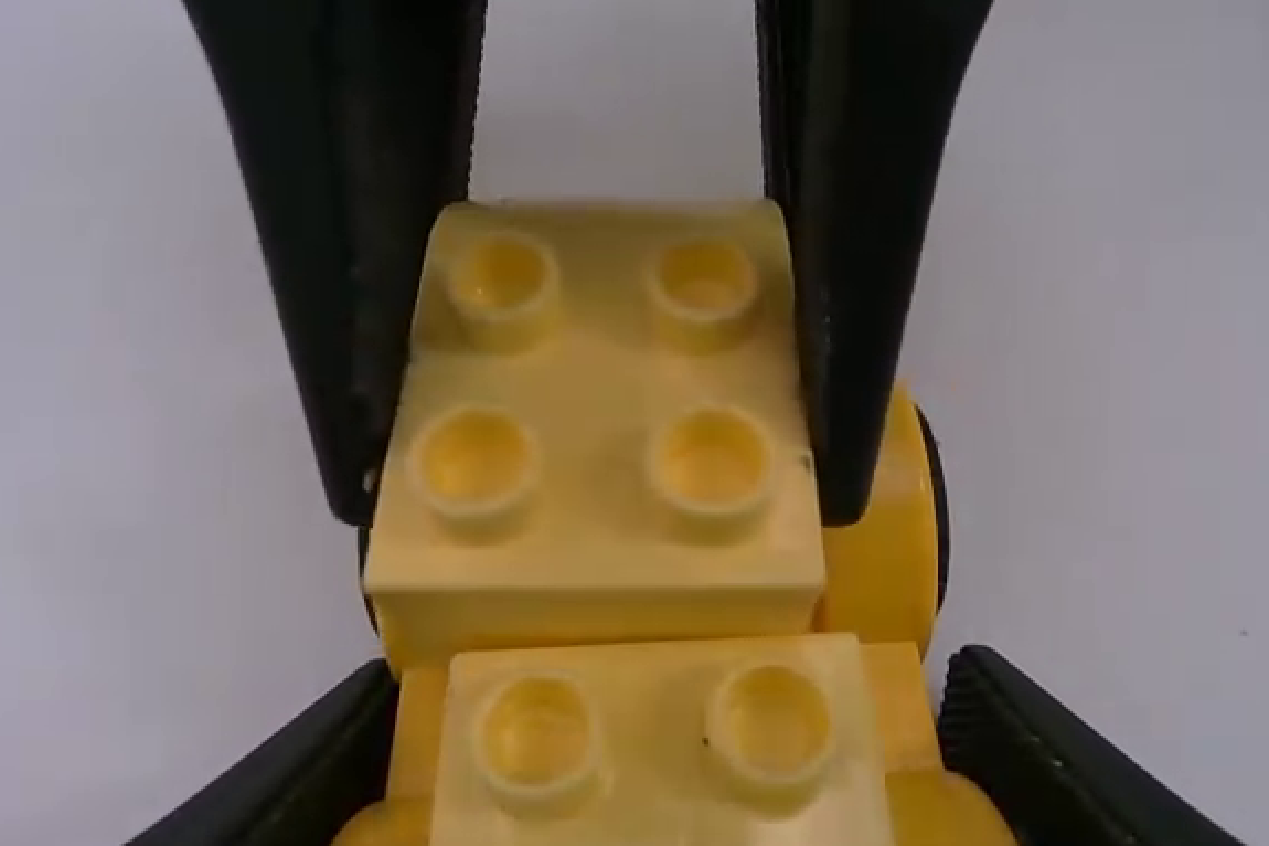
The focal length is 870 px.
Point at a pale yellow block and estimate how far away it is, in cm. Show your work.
Position in the image: (422, 685)
Endpoints: (409, 796), (425, 667)
Apparent size = sqrt((425 - 409)**2 + (796 - 667)**2) = 130 px
Real size ~ 1.0 cm
Distance from the camera = focal length * real size / apparent size = 870 * 1.0 / 130 = 6.7 cm
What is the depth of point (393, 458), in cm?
6.6
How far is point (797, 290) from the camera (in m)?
0.07
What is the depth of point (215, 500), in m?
0.12
